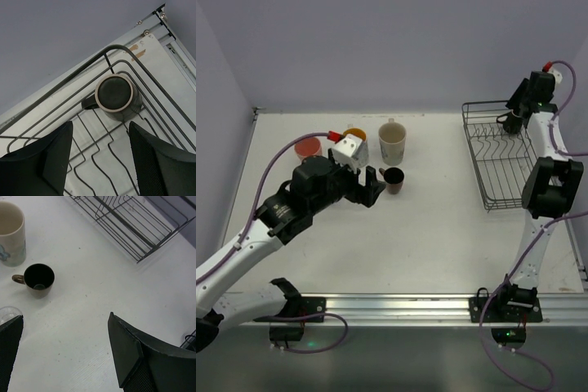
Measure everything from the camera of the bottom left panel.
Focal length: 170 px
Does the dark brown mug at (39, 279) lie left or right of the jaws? Left.
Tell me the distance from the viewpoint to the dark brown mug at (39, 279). It's 16.6 inches away.
